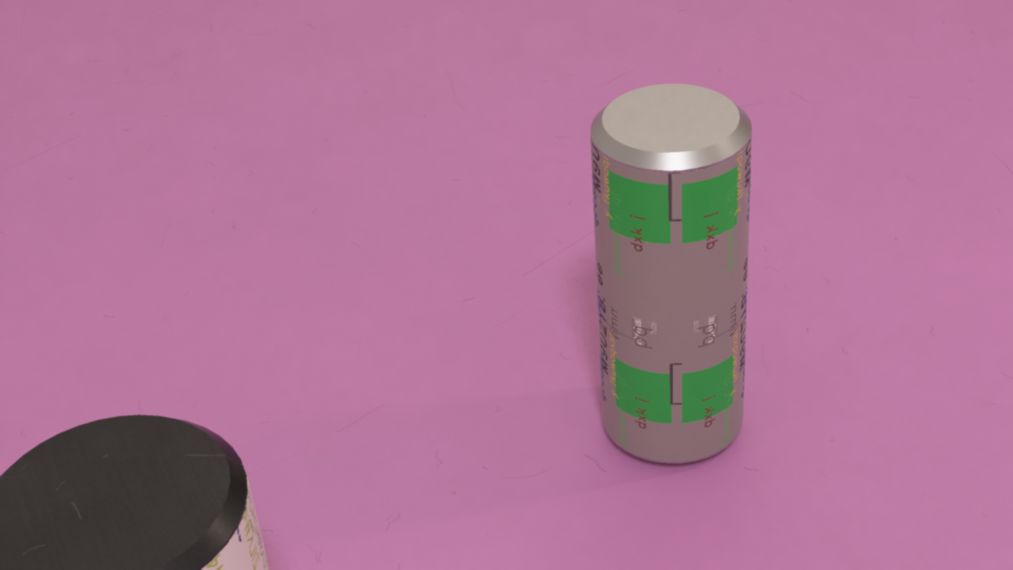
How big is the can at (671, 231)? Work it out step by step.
Real size ≈ 13.8 cm
Opposite edges: (671, 84), (671, 463)
Size in the image = 463 − 84 = 379 px
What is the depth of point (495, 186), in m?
0.715
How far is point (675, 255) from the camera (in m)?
0.493
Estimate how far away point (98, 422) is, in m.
0.425
